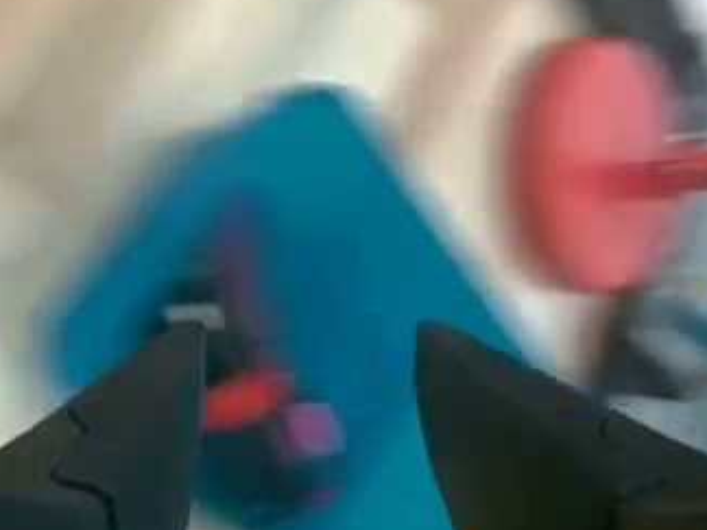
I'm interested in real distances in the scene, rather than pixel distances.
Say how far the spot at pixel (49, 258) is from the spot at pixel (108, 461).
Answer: approx. 18.0 centimeters
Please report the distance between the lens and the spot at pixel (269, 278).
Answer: approx. 27.9 centimeters
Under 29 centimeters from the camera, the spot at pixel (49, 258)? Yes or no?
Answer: yes
